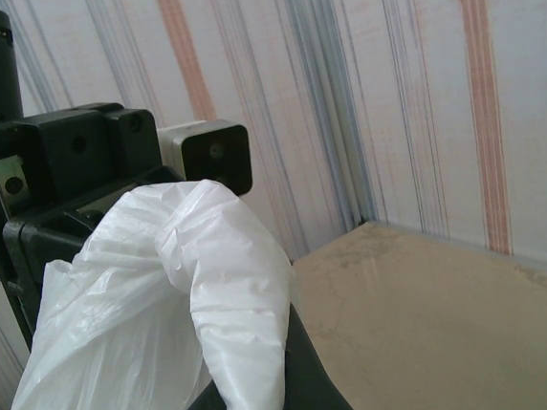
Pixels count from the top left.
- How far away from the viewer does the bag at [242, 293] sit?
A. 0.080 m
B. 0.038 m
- A
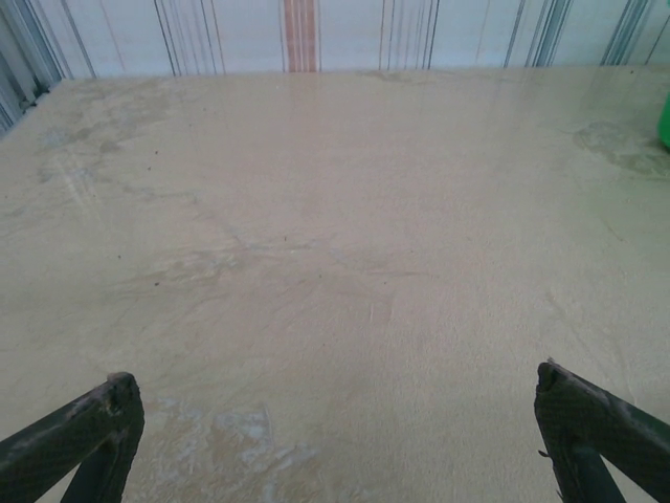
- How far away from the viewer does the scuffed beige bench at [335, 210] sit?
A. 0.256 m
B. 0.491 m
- A
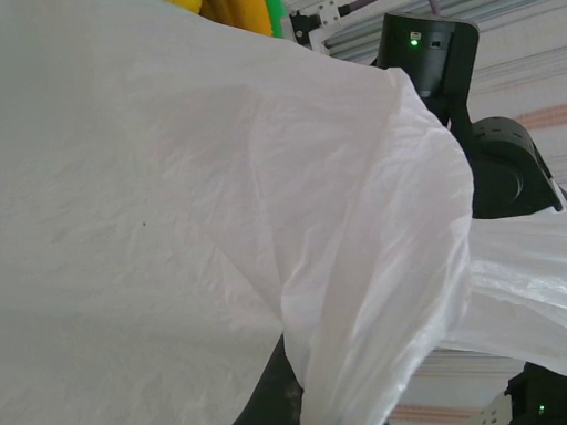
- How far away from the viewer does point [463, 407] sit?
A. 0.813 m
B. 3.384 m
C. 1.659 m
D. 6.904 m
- A
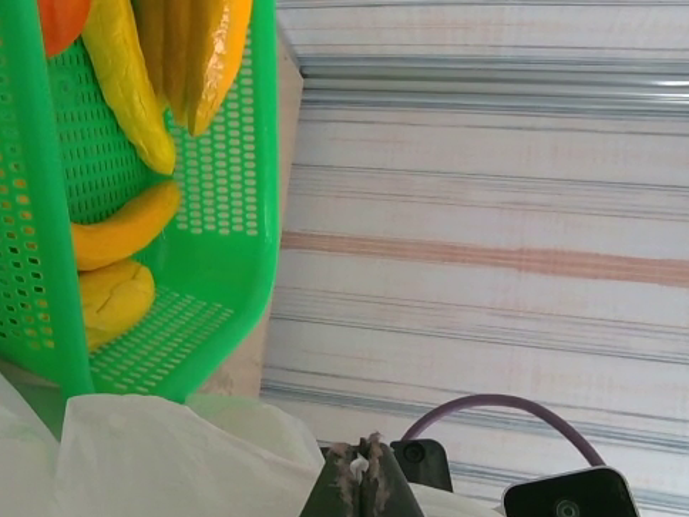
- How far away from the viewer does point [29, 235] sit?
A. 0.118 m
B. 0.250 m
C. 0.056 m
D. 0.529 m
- B
